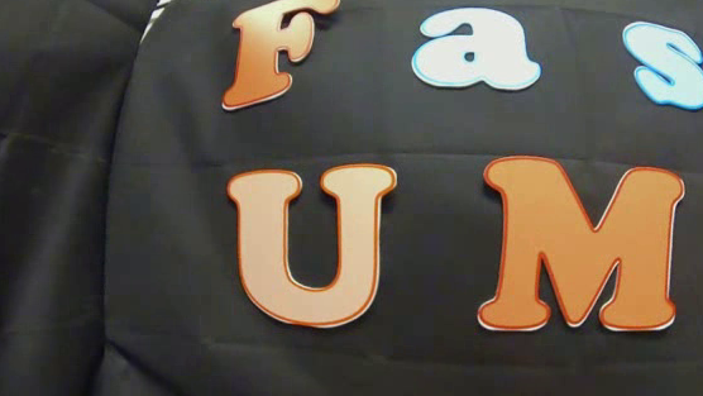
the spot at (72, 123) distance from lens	73 cm
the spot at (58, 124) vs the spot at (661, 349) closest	the spot at (661, 349)
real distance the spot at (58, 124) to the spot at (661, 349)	126 cm
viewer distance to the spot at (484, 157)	64 cm
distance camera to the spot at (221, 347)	71 cm
